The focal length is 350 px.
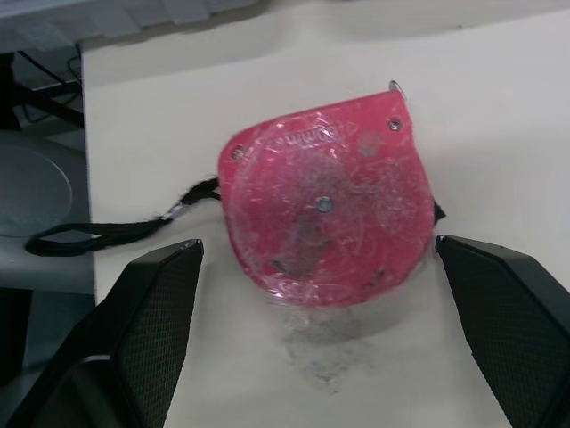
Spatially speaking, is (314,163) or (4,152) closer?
(314,163)

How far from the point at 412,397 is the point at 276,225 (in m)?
0.061

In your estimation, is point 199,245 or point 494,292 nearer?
point 494,292

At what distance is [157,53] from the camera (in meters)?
0.127

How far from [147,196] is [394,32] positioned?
0.102 meters

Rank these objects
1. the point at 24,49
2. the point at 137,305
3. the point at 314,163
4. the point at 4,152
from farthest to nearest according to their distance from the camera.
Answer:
the point at 4,152
the point at 24,49
the point at 314,163
the point at 137,305

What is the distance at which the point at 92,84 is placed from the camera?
0.413 feet

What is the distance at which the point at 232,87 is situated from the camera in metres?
0.122

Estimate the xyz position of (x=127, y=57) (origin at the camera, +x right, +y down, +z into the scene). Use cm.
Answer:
(-5.9, -5.8, 12.7)

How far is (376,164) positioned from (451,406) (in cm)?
6.8

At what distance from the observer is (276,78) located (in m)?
0.122

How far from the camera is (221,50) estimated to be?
12.5 centimetres

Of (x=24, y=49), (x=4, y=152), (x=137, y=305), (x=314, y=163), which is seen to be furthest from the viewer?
(x=4, y=152)

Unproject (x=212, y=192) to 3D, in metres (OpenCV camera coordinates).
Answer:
(-0.023, -0.007, 0.106)

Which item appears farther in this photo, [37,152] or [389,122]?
[37,152]

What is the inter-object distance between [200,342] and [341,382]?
4.2cm

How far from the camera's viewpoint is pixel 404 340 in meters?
0.100

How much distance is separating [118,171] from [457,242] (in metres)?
0.108

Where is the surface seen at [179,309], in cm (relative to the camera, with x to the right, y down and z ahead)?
(-2.5, 2.2, 8.2)

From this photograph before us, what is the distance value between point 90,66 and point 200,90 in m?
0.044

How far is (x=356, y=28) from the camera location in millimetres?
124

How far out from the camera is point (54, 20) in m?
0.112

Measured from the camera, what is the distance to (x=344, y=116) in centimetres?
9.7
